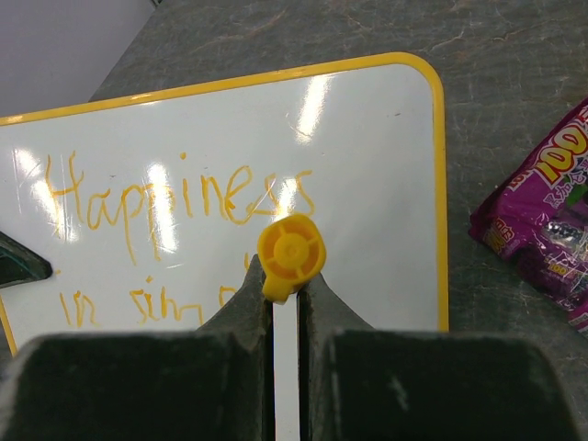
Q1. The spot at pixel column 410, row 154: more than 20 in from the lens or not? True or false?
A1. false

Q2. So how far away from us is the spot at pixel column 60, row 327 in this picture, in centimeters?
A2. ~28.9 cm

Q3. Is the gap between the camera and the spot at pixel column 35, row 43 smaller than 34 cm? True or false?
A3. false

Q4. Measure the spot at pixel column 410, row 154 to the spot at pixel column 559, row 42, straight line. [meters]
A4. ~0.295 m

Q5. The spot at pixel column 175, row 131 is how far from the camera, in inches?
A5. ~9.3 in

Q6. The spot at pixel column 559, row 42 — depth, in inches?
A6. ~14.0 in

